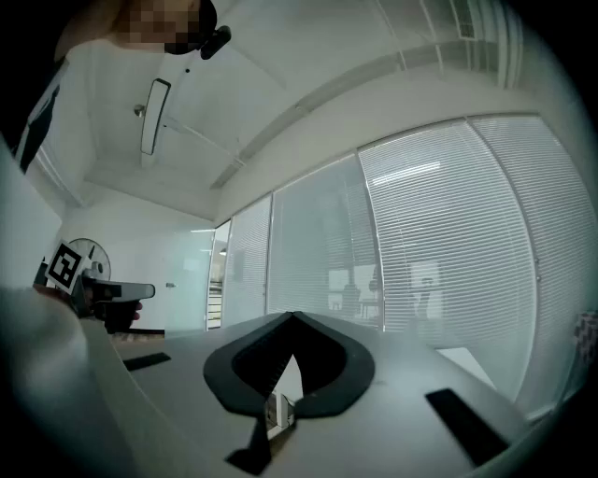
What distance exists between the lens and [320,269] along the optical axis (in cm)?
109.9

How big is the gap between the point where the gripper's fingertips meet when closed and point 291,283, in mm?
1183

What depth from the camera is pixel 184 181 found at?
2403 mm

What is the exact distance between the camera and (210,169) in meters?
2.427

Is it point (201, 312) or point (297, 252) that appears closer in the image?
point (297, 252)

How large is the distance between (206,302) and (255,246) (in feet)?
6.076

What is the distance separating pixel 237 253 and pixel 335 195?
5.052 feet

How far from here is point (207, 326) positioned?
7.302 ft

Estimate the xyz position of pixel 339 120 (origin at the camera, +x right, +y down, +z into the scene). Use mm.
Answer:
(474, -1355, 1296)

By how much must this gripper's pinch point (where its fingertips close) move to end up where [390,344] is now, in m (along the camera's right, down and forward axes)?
(0.570, 0.595, 0.544)

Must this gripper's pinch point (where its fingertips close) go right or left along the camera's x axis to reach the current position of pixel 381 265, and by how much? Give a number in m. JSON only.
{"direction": "right", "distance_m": 0.544}

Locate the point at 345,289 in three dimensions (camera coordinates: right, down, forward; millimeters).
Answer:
(333, 358, 936)

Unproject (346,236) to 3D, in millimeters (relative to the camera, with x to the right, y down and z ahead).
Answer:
(361, -20, 1026)

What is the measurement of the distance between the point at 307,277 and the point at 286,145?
5.973 feet

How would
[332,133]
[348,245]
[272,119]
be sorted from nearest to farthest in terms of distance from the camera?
[348,245] < [332,133] < [272,119]

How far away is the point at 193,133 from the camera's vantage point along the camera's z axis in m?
1.611

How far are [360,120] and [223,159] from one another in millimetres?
2353

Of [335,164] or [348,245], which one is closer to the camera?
[348,245]

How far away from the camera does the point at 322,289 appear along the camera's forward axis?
3.420 ft

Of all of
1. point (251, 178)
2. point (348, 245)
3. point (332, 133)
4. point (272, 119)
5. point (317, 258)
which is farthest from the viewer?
point (251, 178)

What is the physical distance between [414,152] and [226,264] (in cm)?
261.3

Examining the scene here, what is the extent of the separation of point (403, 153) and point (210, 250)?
10.971ft

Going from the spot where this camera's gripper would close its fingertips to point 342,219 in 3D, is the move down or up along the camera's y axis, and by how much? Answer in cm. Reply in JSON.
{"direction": "up", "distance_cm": 20.6}

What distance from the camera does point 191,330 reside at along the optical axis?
6.412 ft

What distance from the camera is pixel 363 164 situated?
3.416ft

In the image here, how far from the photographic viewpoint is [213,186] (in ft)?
9.695

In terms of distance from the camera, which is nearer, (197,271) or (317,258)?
(317,258)
